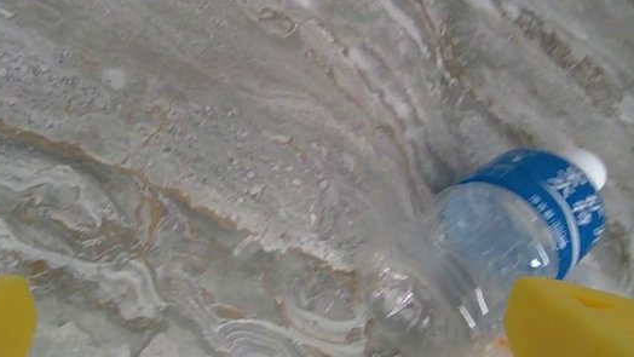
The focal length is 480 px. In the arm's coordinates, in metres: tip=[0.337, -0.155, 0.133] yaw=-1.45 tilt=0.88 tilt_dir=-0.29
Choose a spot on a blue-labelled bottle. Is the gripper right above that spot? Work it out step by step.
Blue-labelled bottle: at (505, 234)
Spot straight below the gripper: (145, 297)
Offset right in the image ≈ 0.144 m
Offset up in the image ≈ 0.026 m
Image right, in the arm's axes = (cos(yaw), sin(yaw)) = (cos(-1.45), sin(-1.45)) = (0.121, -0.993)
Image up, in the arm's axes = (-sin(yaw), cos(yaw)) = (0.993, 0.121)
Move = offset right × image right + offset up × image up = 0.144 × (0.121, -0.993) + 0.026 × (0.993, 0.121) = (0.043, -0.140) m
Target = tip + move = (0.337, -0.155) + (0.043, -0.140) = (0.380, -0.295) m
Length of the move = √(0.043² + (-0.140)²) = 0.146 m
Lined up (within 0.02 m)? 0.146 ≥ 0.02, so no
